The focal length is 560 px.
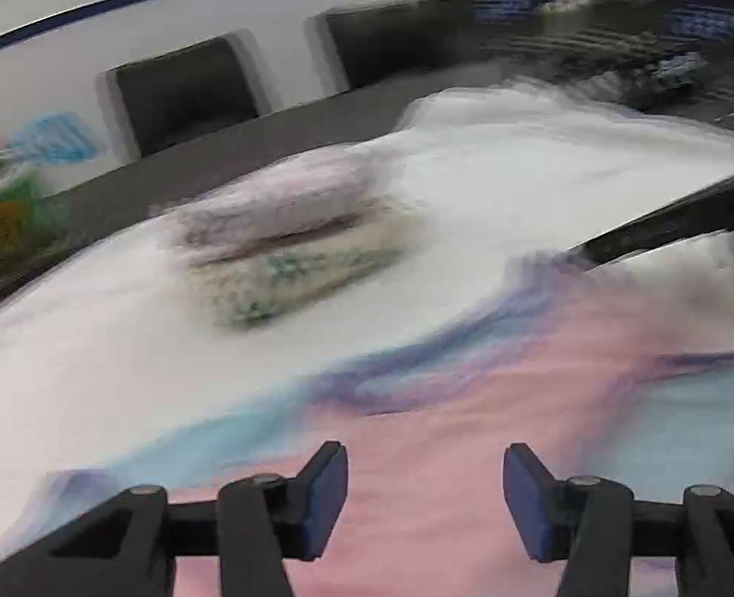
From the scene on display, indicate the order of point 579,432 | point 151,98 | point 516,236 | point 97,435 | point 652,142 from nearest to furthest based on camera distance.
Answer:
point 579,432
point 97,435
point 516,236
point 652,142
point 151,98

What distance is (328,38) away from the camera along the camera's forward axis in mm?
1657

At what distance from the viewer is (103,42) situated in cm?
215.1

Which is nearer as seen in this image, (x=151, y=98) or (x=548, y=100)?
(x=548, y=100)

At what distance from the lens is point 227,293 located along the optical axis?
39.1 centimetres

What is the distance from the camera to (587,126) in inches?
27.52

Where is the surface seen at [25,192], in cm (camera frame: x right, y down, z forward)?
(-42.4, -13.3, 58.1)

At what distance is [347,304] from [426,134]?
434 mm

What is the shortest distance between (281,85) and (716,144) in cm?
255.2

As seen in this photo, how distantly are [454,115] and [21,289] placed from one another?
626mm

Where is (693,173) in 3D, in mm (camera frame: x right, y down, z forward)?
(386, -156, 568)

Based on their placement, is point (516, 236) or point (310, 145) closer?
point (516, 236)

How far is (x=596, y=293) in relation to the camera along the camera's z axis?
370mm

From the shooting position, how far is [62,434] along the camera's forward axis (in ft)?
1.089

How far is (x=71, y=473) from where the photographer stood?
29.5 centimetres

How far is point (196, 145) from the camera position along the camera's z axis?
99.1 cm

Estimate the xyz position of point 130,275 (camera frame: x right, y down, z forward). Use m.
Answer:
(-0.239, -0.025, 0.524)

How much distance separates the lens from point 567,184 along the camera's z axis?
22.22 inches

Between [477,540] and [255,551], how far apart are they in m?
0.175

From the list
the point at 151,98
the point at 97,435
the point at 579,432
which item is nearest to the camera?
the point at 579,432

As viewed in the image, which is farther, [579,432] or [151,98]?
[151,98]

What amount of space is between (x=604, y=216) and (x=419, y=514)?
365mm

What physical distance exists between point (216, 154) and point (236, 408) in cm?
67.5
